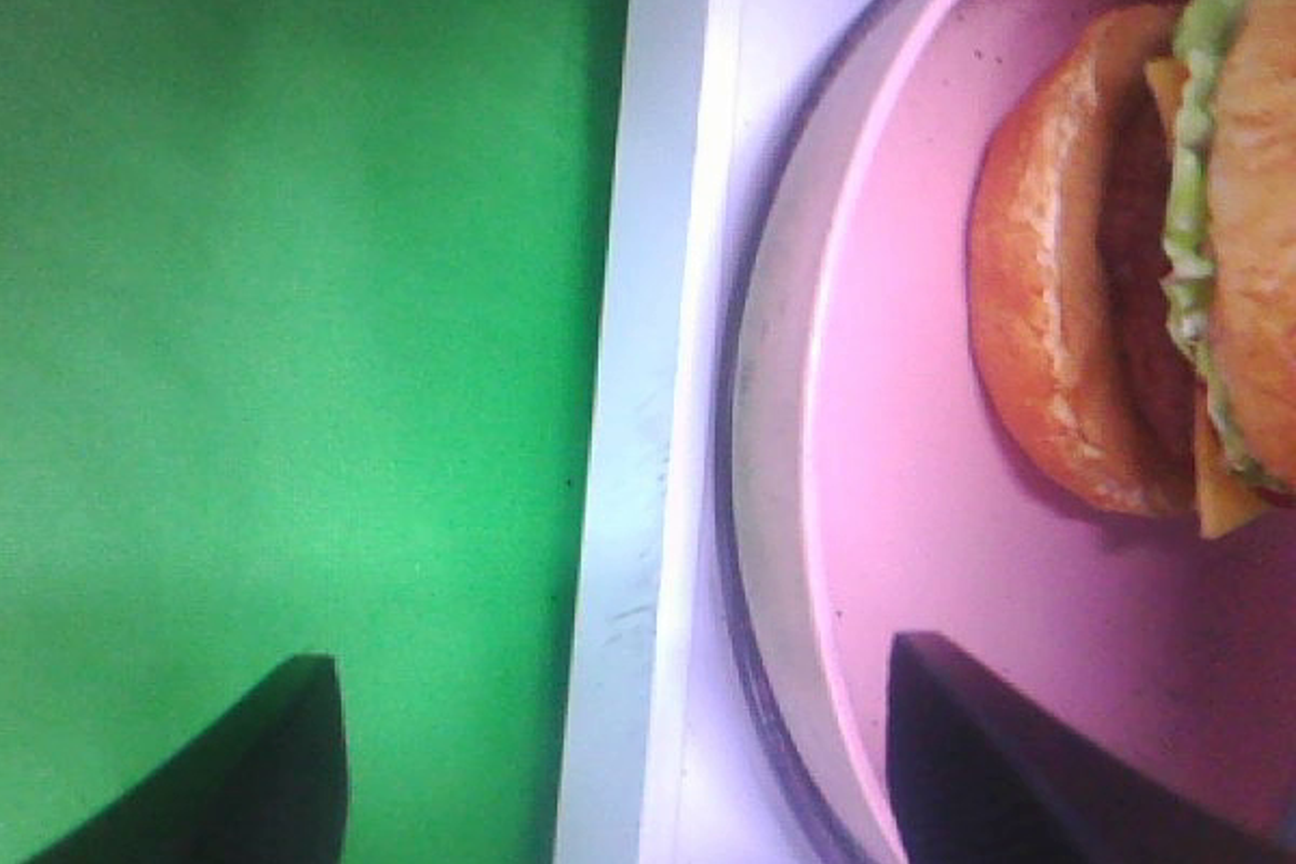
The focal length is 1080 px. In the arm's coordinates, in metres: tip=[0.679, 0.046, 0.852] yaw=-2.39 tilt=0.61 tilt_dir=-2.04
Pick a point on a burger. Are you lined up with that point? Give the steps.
Burger: pixel (1135, 195)
Going straight down, the gripper lands at: (293, 525)
Gap right in the picture ≈ 0.135 m
Gap up in the picture ≈ 0.063 m
Picture right, in the arm's axes = (cos(yaw), sin(yaw)) = (cos(-2.39), sin(-2.39)) = (-0.731, -0.683)
Picture up, in the arm's axes = (-sin(yaw), cos(yaw)) = (0.683, -0.731)
Move = gap right * picture right + gap up * picture up = 0.135 * (-0.731, -0.683) + 0.063 * (0.683, -0.731) = (-0.056, -0.138) m
New position = tip + move = (0.679, 0.046) + (-0.056, -0.138) = (0.623, -0.092) m
Length of the move = sqrt((-0.056)^2 + (-0.138)^2) = 0.149 m
Lined up (within 0.02 m)? 0.149 >= 0.02, so no
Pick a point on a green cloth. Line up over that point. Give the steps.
Green cloth: pixel (262, 214)
Going straight down, the gripper lands at: (293, 525)
Gap right in the picture ≈ -0.001 m
Gap up in the picture ≈ 0.058 m
Picture right, in the arm's axes = (cos(yaw), sin(yaw)) = (cos(-2.39), sin(-2.39)) = (-0.731, -0.683)
Picture up, in the arm's axes = (-sin(yaw), cos(yaw)) = (0.683, -0.731)
Move = gap right * picture right + gap up * picture up = -0.001 * (-0.731, -0.683) + 0.058 * (0.683, -0.731) = (0.040, -0.042) m
New position = tip + move = (0.679, 0.046) + (0.040, -0.042) = (0.719, 0.004) m
Length of the move = sqrt(0.040^2 + (-0.042)^2) = 0.058 m
Lined up already (within 0.02 m)? 0.058 >= 0.02, so no
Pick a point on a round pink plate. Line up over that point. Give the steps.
Round pink plate: pixel (891, 513)
Going straight down, the gripper lands at: (293, 525)
Gap right in the picture ≈ 0.105 m
Gap up in the picture ≈ 0.001 m
Picture right, in the arm's axes = (cos(yaw), sin(yaw)) = (cos(-2.39), sin(-2.39)) = (-0.731, -0.683)
Picture up, in the arm's axes = (-sin(yaw), cos(yaw)) = (0.683, -0.731)
Move = gap right * picture right + gap up * picture up = 0.105 * (-0.731, -0.683) + 0.001 * (0.683, -0.731) = (-0.076, -0.072) m
New position = tip + move = (0.679, 0.046) + (-0.076, -0.072) = (0.603, -0.026) m
Length of the move = sqrt((-0.076)^2 + (-0.072)^2) = 0.105 m
Lined up already (within 0.02 m)? 0.105 >= 0.02, so no
